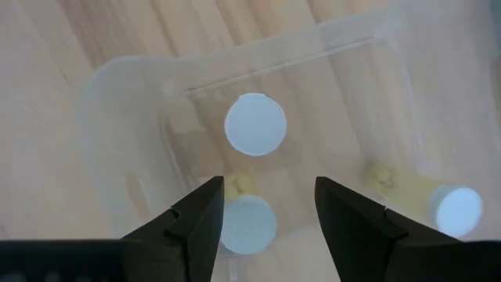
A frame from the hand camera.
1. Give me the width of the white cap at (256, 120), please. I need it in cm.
Around 2.6 cm.
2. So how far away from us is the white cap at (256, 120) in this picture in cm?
Around 10.8 cm.
